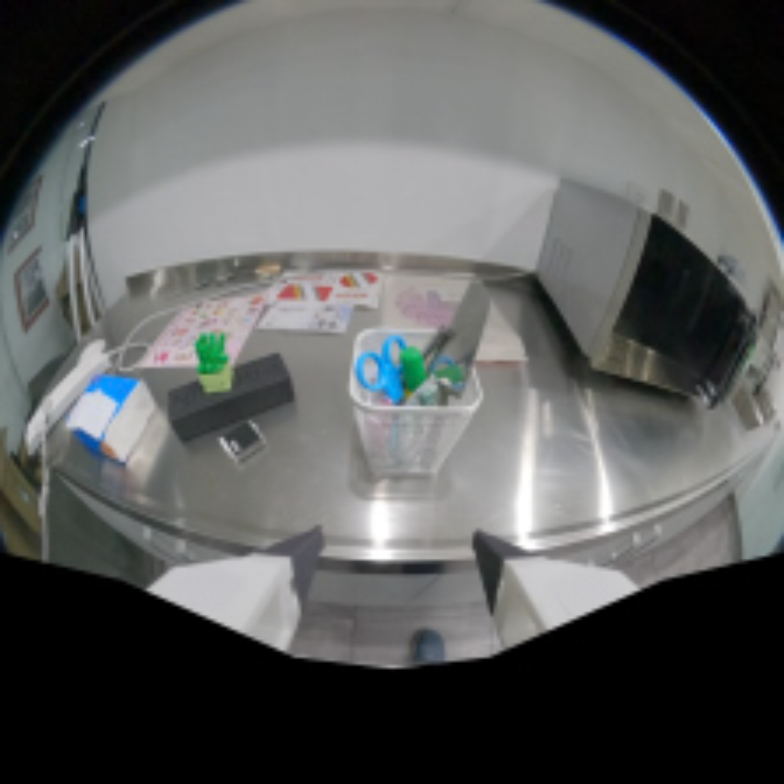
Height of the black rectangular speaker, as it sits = 38 mm
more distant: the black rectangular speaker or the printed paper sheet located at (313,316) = The printed paper sheet
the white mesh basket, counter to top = 114 mm
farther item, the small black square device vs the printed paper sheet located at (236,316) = The printed paper sheet
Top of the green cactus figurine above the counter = 99 mm
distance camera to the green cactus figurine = 291 mm
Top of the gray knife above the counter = 156 mm
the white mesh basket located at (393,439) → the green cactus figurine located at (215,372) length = 208 mm
